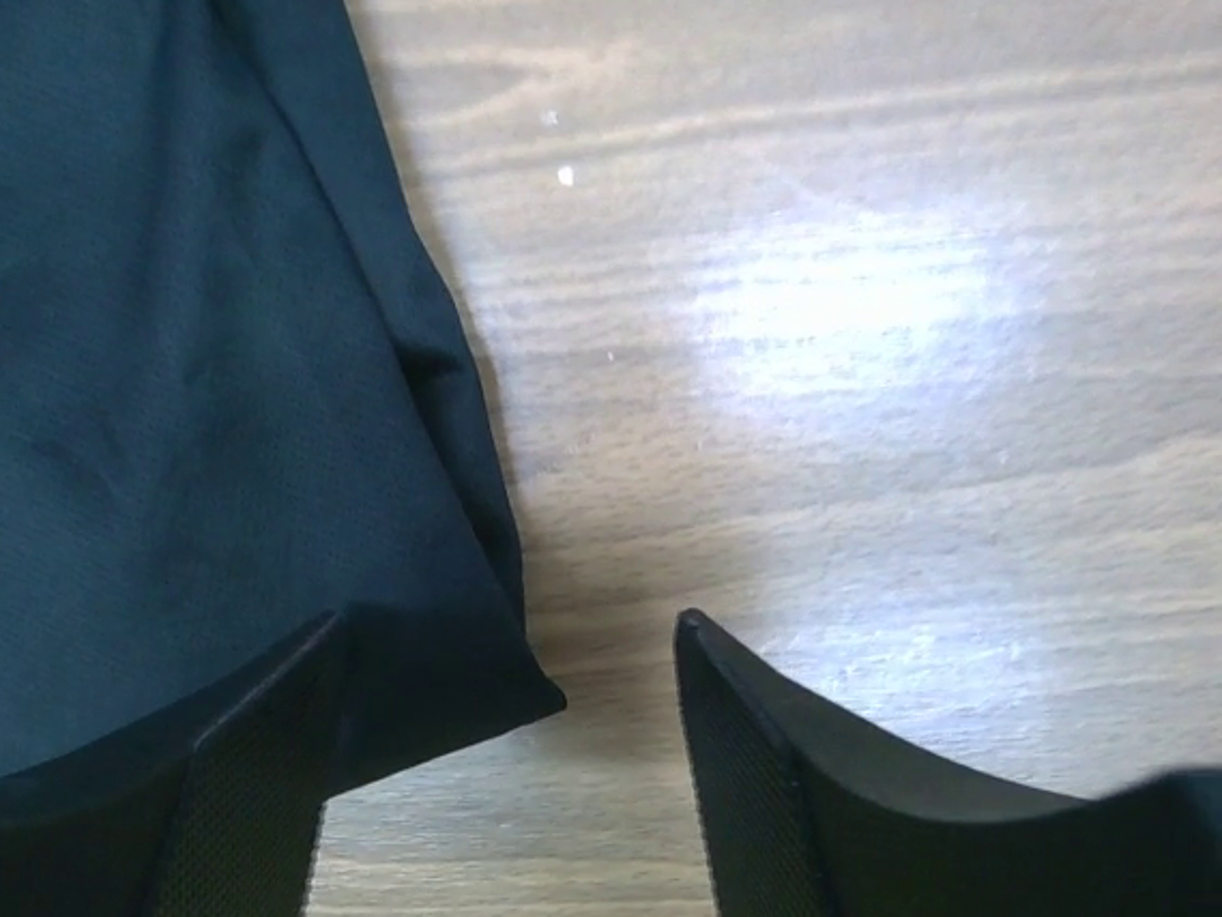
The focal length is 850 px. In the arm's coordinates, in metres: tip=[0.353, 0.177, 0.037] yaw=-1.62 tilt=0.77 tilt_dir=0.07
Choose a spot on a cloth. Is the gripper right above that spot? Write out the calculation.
Cloth: pixel (106, 387)
Spot straight below the gripper: (512, 621)
Error right in the picture ~ -0.077 m
Error up in the picture ~ 0.044 m
Picture right, in the arm's axes = (cos(yaw), sin(yaw)) = (cos(-1.62), sin(-1.62)) = (-0.049, -0.999)
Picture up, in the arm's axes = (-sin(yaw), cos(yaw)) = (0.999, -0.049)
Move = error right * picture right + error up * picture up = -0.077 * (-0.049, -0.999) + 0.044 * (0.999, -0.049) = (0.048, 0.075) m
Target = tip + move = (0.353, 0.177) + (0.048, 0.075) = (0.401, 0.252) m
Distance to move = sqrt(0.048**2 + 0.075**2) = 0.089 m
Lined up (within 0.02 m)? 0.089 >= 0.02, so no
